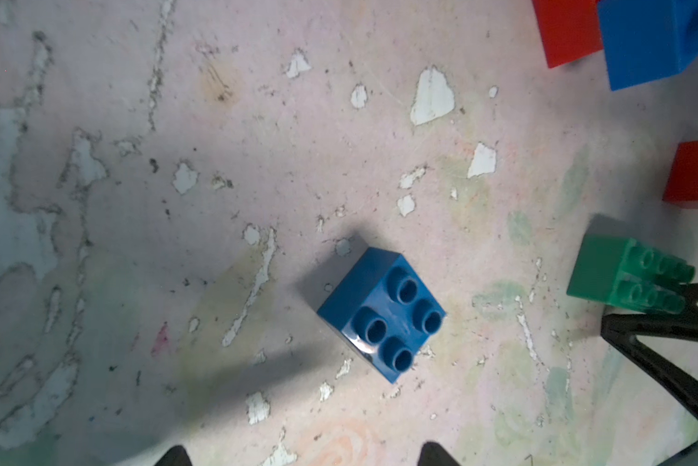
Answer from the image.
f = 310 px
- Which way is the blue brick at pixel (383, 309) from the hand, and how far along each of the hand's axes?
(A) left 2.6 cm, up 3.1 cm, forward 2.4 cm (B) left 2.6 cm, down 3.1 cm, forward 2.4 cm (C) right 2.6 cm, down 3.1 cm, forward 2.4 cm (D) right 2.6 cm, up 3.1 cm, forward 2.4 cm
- D
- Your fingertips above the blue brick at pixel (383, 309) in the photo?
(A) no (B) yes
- A
